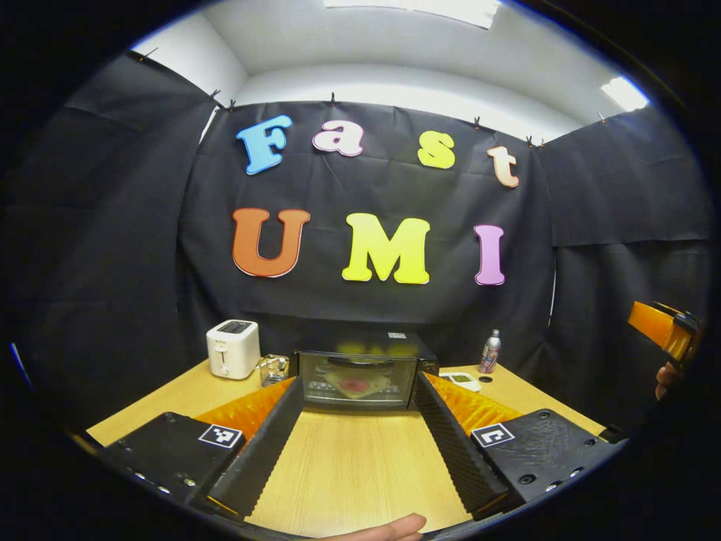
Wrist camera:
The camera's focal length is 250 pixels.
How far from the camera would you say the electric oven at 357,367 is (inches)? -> That's 17.5 inches.
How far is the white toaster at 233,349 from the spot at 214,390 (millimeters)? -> approx 146 millimeters
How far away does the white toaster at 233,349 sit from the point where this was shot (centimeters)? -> About 53.1 centimeters from the camera.
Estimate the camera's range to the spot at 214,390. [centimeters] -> About 46.3 centimeters.
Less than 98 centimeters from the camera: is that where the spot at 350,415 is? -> yes
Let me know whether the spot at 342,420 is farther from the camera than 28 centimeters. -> yes
